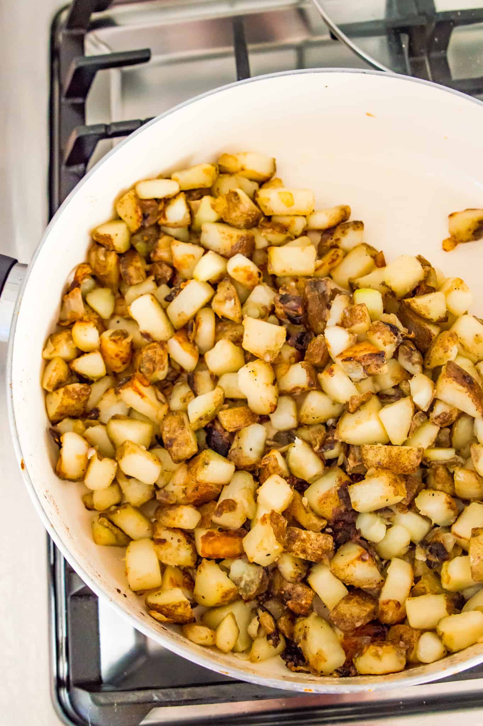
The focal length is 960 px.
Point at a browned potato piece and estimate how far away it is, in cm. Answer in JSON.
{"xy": [391, 457], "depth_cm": 41.5}
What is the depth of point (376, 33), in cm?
48.4
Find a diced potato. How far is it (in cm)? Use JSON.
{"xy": [395, 592], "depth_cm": 41.2}
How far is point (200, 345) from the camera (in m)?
0.45
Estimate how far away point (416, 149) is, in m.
0.48
